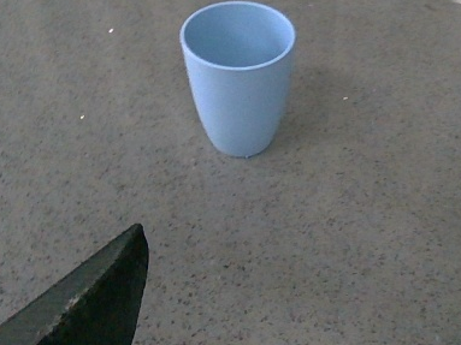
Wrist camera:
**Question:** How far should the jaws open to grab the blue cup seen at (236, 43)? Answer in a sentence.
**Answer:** That'd be about 68 mm.

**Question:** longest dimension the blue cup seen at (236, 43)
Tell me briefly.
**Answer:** Roughly 117 mm.

